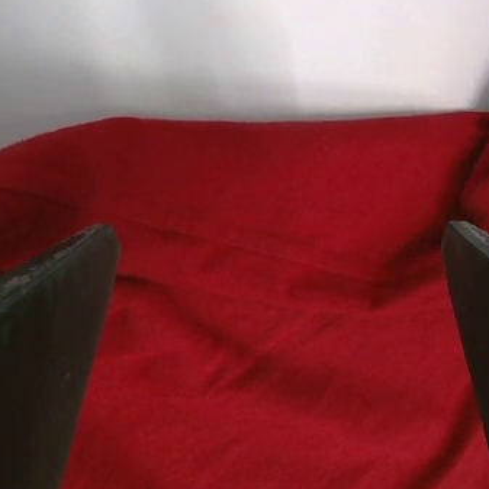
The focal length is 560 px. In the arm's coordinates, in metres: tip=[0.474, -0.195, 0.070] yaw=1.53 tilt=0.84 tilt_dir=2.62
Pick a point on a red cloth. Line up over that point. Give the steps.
Red cloth: at (280, 369)
Spot straight below the gripper: (217, 196)
Error right in the picture ≈ 0.027 m
Error up in the picture ≈ -0.075 m
Picture right, in the arm's axes = (cos(yaw), sin(yaw)) = (cos(1.53), sin(1.53)) = (0.041, 0.999)
Picture up, in the arm's axes = (-sin(yaw), cos(yaw)) = (-0.999, 0.041)
Move = error right × picture right + error up × picture up = 0.027 × (0.041, 0.999) + (-0.075) × (-0.999, 0.041) = (0.076, 0.024) m
Goal = tip + move = (0.474, -0.195) + (0.076, 0.024) = (0.550, -0.171) m
Length of the move = √(0.076² + 0.024²) = 0.080 m
Lined up to begin with (within 0.02 m)? 0.080 ≥ 0.02, so no
